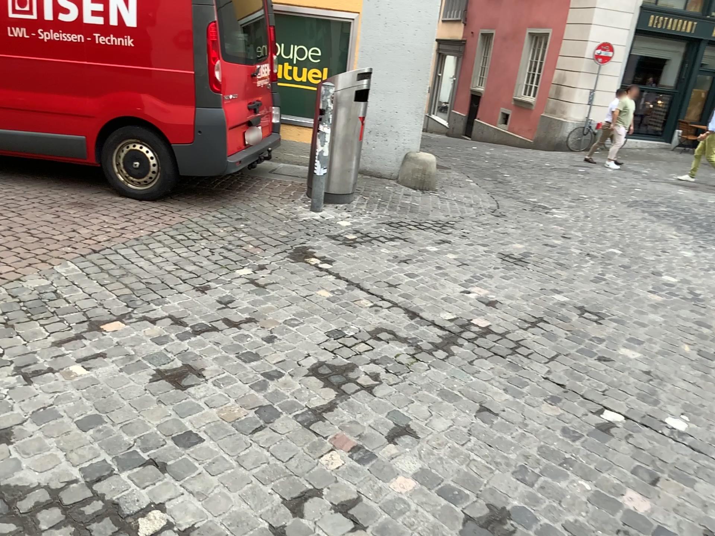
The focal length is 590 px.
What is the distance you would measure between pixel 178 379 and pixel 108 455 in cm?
55

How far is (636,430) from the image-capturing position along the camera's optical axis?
8.57ft

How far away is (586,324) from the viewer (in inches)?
144

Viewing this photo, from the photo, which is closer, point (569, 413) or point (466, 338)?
point (569, 413)

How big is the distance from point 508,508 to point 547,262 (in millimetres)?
3051

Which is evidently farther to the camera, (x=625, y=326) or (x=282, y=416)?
(x=625, y=326)

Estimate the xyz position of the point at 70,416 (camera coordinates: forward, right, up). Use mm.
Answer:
(2303, -1095, -573)

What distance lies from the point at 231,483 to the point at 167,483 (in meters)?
0.21

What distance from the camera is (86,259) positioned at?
3.84 metres

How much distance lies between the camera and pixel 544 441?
96.7 inches

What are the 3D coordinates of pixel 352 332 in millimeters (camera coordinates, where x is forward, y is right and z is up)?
(3258, 1, -351)

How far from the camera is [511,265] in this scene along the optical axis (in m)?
4.63

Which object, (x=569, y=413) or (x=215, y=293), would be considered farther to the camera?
(x=215, y=293)

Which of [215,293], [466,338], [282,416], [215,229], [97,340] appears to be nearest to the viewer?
[282,416]

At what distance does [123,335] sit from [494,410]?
1.83m

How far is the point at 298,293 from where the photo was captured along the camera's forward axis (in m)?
3.71

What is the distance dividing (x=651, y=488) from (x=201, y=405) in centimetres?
178

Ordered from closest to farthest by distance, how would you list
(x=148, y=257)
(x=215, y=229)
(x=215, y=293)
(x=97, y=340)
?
1. (x=97, y=340)
2. (x=215, y=293)
3. (x=148, y=257)
4. (x=215, y=229)

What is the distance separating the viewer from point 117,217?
4738 mm

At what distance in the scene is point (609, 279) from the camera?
4.57m

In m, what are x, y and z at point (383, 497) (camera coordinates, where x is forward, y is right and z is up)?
(2.05, 0.11, -0.79)

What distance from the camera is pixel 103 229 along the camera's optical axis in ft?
14.5

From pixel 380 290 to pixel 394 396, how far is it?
4.16 feet
